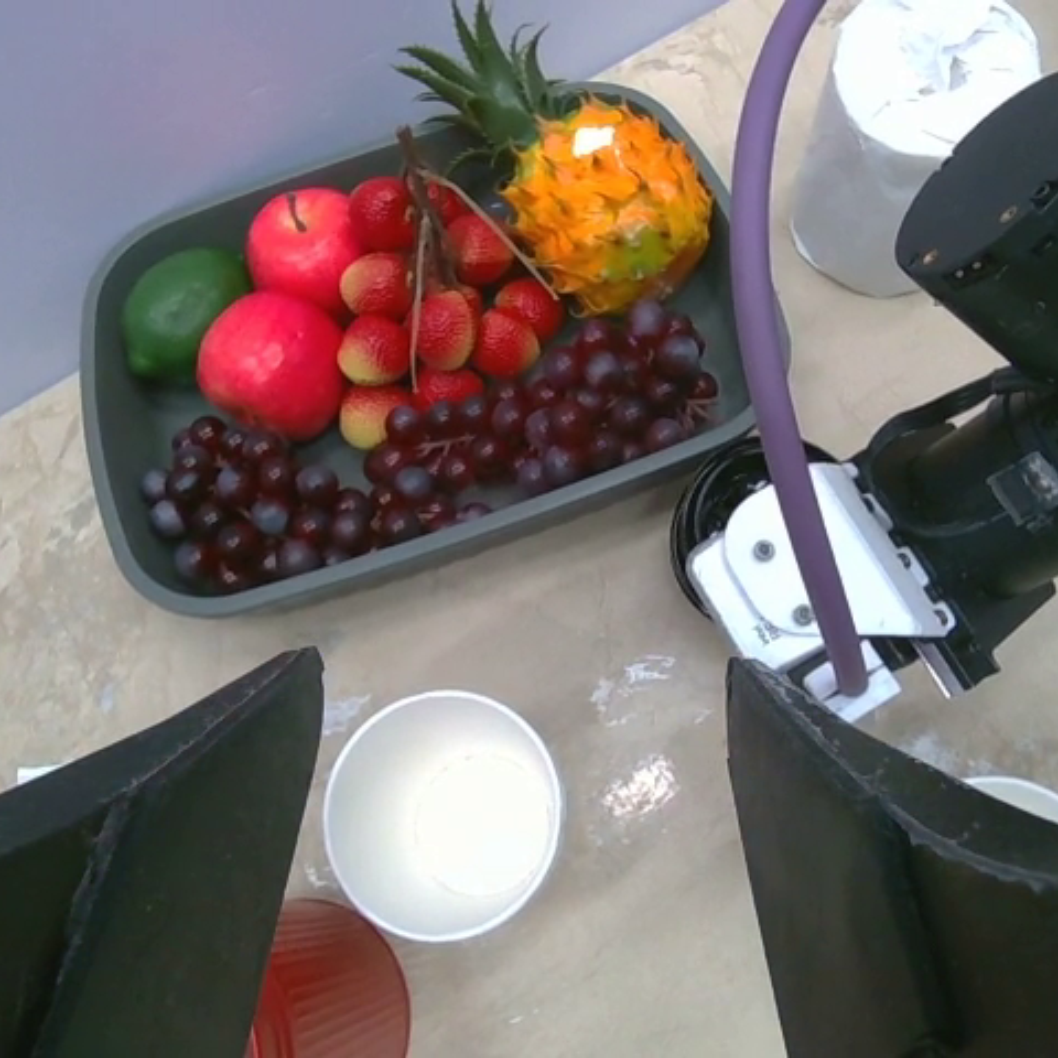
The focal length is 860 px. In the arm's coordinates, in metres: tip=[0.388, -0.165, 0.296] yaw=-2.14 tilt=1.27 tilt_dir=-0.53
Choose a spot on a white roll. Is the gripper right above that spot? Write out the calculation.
White roll: at (922, 67)
Spot straight below the gripper: (618, 836)
Error right in the picture ≈ 0.164 m
Error up in the picture ≈ 0.340 m
Picture right, in the arm's axes = (cos(yaw), sin(yaw)) = (cos(-2.14), sin(-2.14)) = (-0.539, -0.842)
Picture up, in the arm's axes = (-sin(yaw), cos(yaw)) = (0.842, -0.539)
Move = error right * picture right + error up * picture up = 0.164 * (-0.539, -0.842) + 0.340 * (0.842, -0.539) = (0.198, -0.321) m
Goal = tip + move = (0.388, -0.165) + (0.198, -0.321) = (0.586, -0.486) m
Distance to move = sqrt(0.198^2 + (-0.321)^2) = 0.377 m
Lined up (within 0.02 m)? 0.377 >= 0.02, so no
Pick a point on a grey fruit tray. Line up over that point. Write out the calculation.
Grey fruit tray: at (135, 417)
Spot straight below the gripper: (618, 836)
Error right in the picture ≈ -0.259 m
Error up in the picture ≈ 0.217 m
Picture right, in the arm's axes = (cos(yaw), sin(yaw)) = (cos(-2.14), sin(-2.14)) = (-0.539, -0.842)
Picture up, in the arm's axes = (-sin(yaw), cos(yaw)) = (0.842, -0.539)
Move = error right * picture right + error up * picture up = -0.259 * (-0.539, -0.842) + 0.217 * (0.842, -0.539) = (0.322, 0.101) m
Goal = tip + move = (0.388, -0.165) + (0.322, 0.101) = (0.710, -0.064) m
Distance to move = sqrt(0.322^2 + 0.101^2) = 0.337 m
Already lined up (within 0.02 m)? 0.337 >= 0.02, so no
